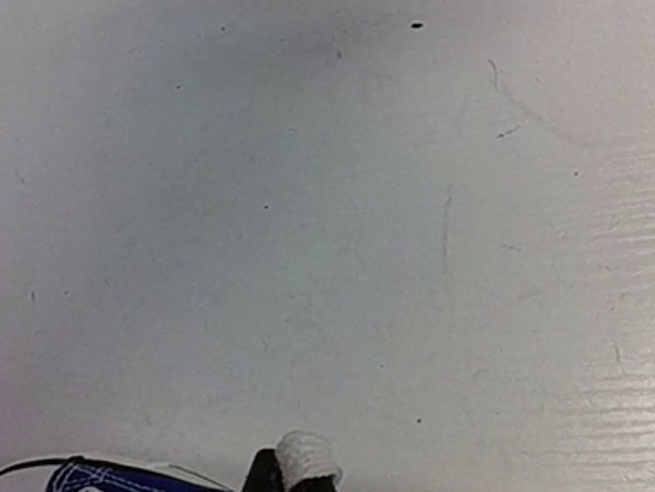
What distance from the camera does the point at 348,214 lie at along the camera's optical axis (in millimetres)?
233

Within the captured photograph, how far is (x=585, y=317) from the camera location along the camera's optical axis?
0.610ft

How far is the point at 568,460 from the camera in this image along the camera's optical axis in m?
0.171

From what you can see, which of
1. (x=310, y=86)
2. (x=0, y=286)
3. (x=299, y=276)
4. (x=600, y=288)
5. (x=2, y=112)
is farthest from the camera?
(x=2, y=112)

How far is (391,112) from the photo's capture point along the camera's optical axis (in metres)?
0.244

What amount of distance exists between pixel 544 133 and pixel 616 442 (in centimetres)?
11.8

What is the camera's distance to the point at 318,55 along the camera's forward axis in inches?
10.69

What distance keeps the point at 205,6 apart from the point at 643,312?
279 millimetres

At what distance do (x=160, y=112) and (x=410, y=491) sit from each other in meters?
0.220

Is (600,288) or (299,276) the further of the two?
(299,276)

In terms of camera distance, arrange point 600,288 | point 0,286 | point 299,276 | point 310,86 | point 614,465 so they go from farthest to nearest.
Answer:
1. point 0,286
2. point 310,86
3. point 299,276
4. point 600,288
5. point 614,465

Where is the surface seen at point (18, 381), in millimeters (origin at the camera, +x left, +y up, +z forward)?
(151, -71, 257)

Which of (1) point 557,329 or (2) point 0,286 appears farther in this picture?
(2) point 0,286

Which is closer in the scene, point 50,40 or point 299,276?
point 299,276

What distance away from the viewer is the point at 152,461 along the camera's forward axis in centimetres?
21.9

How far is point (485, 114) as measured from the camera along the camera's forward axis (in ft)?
0.750

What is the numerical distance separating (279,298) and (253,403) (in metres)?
0.042

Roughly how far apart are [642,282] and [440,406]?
8.1cm

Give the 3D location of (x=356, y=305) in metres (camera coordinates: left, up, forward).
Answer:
(-0.011, -0.022, 0.217)

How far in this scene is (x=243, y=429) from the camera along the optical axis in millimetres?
213

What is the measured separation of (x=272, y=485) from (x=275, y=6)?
0.270 metres

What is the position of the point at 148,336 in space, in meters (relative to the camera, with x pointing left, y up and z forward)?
(0.076, -0.040, 0.242)

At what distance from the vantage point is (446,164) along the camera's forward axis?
0.226 meters
